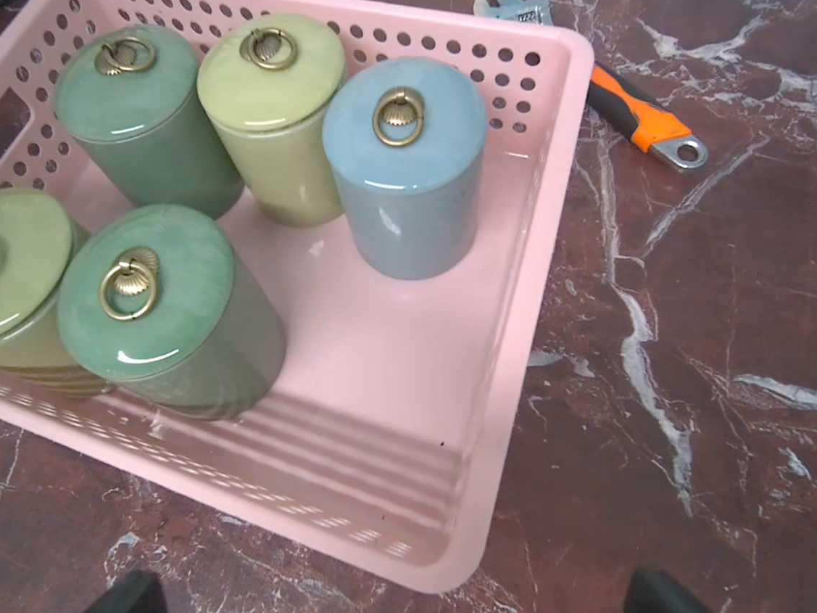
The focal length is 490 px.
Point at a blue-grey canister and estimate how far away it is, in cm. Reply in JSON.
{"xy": [406, 115], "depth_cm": 22.4}
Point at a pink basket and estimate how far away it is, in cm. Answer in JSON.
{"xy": [362, 460], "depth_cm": 26.1}
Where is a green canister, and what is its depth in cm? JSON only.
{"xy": [164, 312], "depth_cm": 20.2}
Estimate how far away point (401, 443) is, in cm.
26.3
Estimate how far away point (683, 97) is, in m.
0.334
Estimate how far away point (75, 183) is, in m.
0.354
